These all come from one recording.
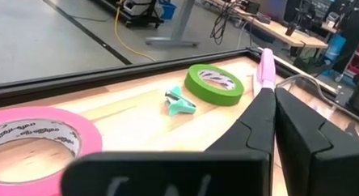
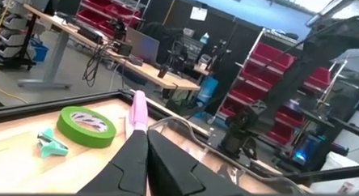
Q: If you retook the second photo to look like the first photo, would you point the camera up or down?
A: Down
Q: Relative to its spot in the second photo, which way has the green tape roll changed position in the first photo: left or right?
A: Right
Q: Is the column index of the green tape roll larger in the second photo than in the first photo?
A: No
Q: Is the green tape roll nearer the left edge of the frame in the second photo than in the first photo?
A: Yes
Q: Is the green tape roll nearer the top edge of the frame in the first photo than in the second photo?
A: Yes
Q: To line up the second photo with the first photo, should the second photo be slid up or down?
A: Up
